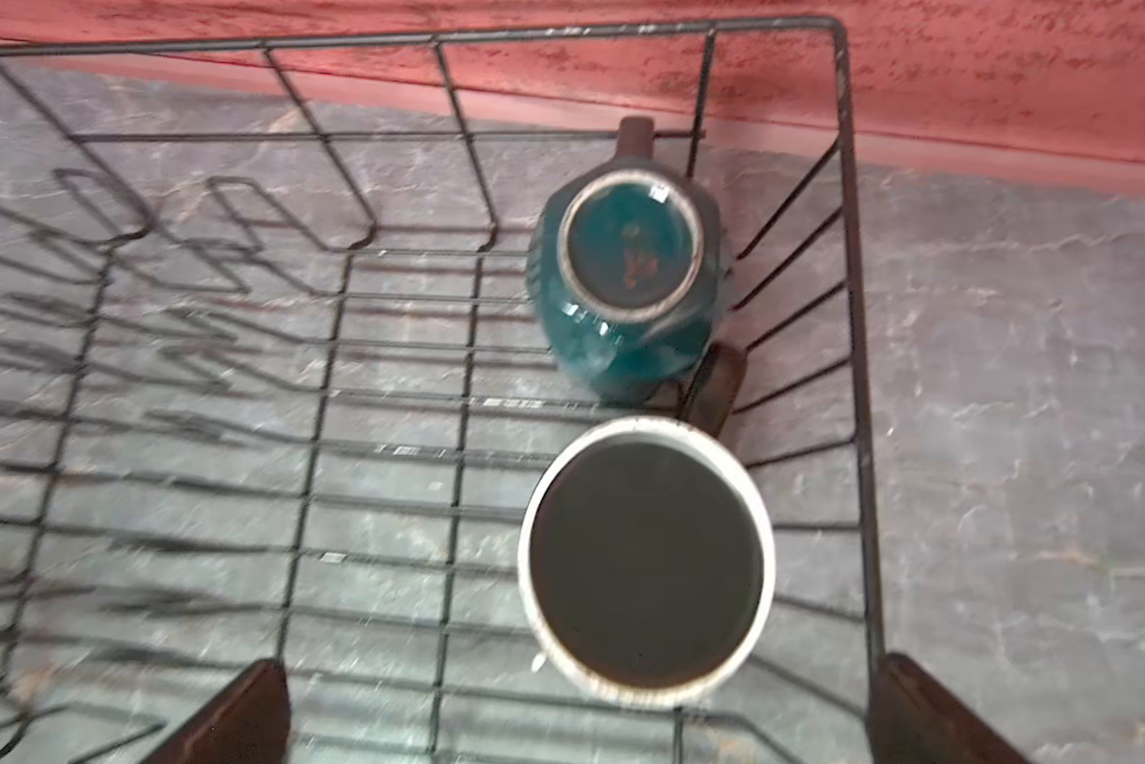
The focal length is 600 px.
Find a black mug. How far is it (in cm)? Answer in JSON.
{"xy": [645, 563], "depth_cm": 18.9}
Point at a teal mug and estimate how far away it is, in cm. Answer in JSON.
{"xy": [625, 268], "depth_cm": 19.4}
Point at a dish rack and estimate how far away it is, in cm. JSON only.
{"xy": [856, 298], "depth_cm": 20.3}
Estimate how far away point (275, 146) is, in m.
0.389
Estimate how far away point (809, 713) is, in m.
0.277
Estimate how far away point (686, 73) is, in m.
0.348
